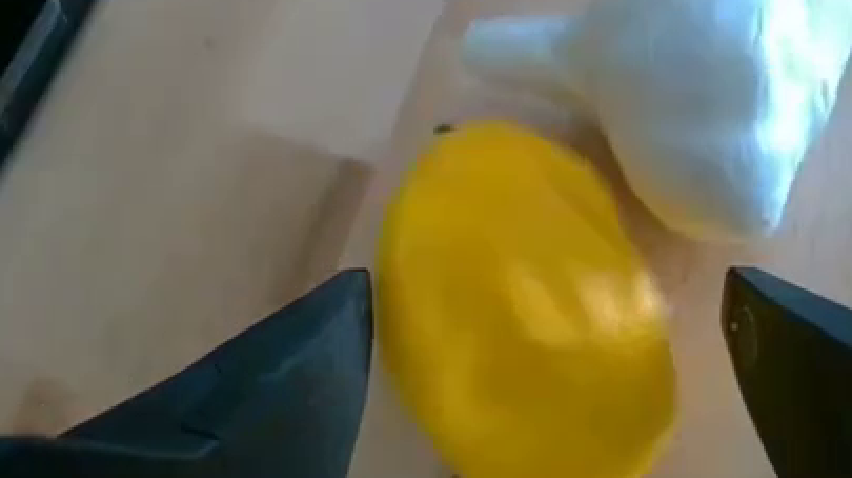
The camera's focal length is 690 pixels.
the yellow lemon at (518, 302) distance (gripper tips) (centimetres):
1.4
